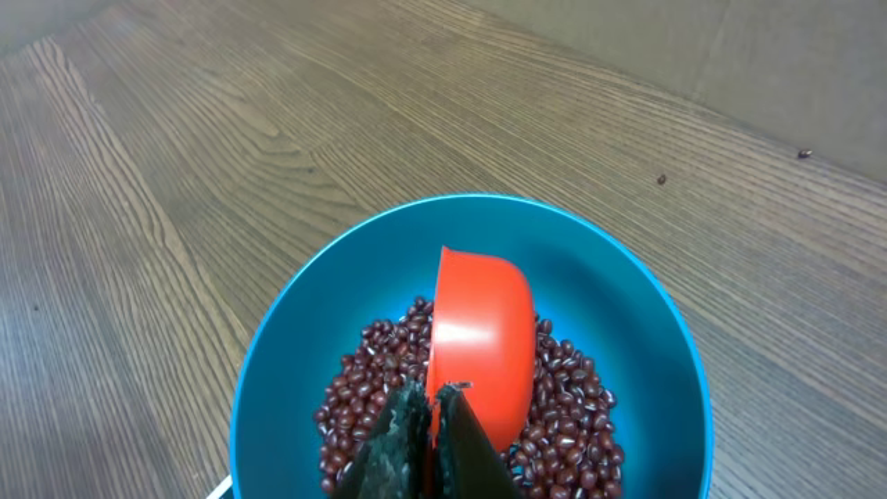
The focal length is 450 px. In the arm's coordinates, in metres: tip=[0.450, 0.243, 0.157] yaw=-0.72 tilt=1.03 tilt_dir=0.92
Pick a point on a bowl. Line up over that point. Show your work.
Bowl: pixel (599, 293)
Where the gripper would land: (480, 494)
Gap right in the image ≈ 0.059 m
Gap up in the image ≈ 0.071 m
Image right, in the arm's axes = (cos(yaw), sin(yaw)) = (cos(-0.72), sin(-0.72)) = (0.752, -0.659)
Image up, in the arm's axes = (-sin(yaw), cos(yaw)) = (0.659, 0.752)
Move = gap right × image right + gap up × image up = 0.059 × (0.752, -0.659) + 0.071 × (0.659, 0.752) = (0.091, 0.015) m
Goal = tip + move = (0.450, 0.243) + (0.091, 0.015) = (0.541, 0.258) m
Distance to move = √(0.091² + 0.015²) = 0.092 m
Lined up to begin with (within 0.02 m)? 0.092 ≥ 0.02, so no
